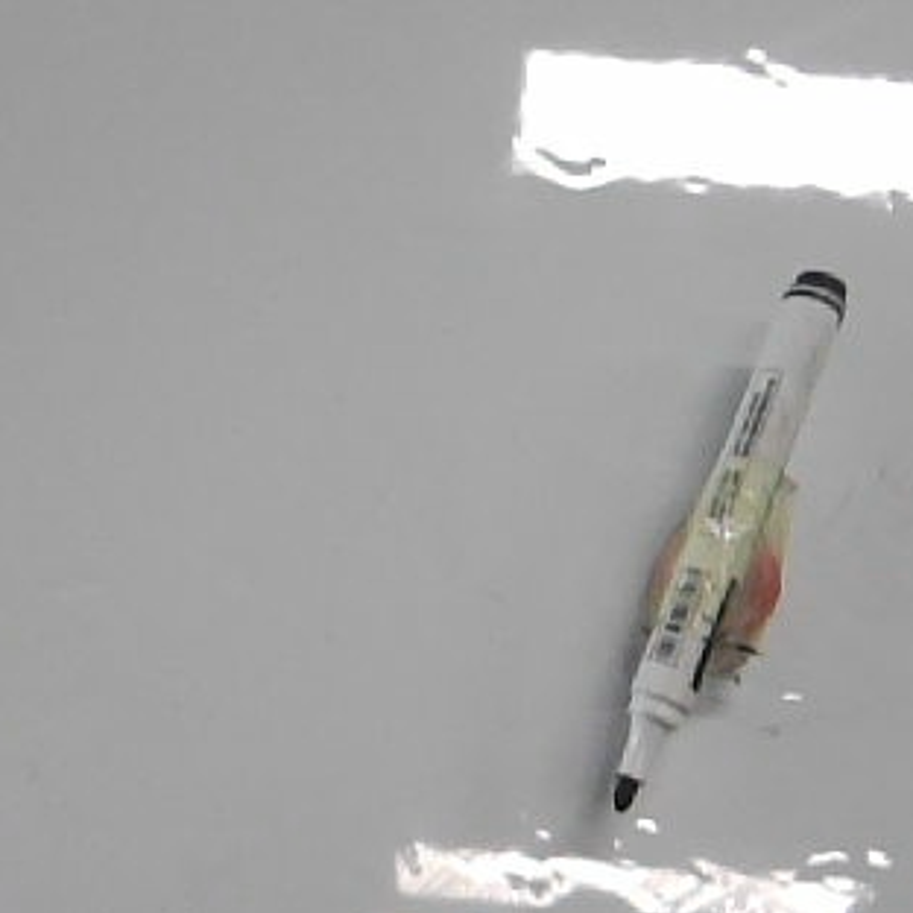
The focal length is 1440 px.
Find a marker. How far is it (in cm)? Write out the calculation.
Pixel: (718, 572)
Endpoints: (679, 532), (782, 556)
Apparent span = sqrt((782 - 679)^2 + (556 - 532)^2) = 106 px
Real span ≈ 2.4 cm
Depth = focal length * real span / apparent span = 1440 * 2.4 / 106 = 32.6 cm
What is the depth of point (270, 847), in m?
0.324
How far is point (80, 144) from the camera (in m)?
0.360
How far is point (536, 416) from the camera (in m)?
0.356
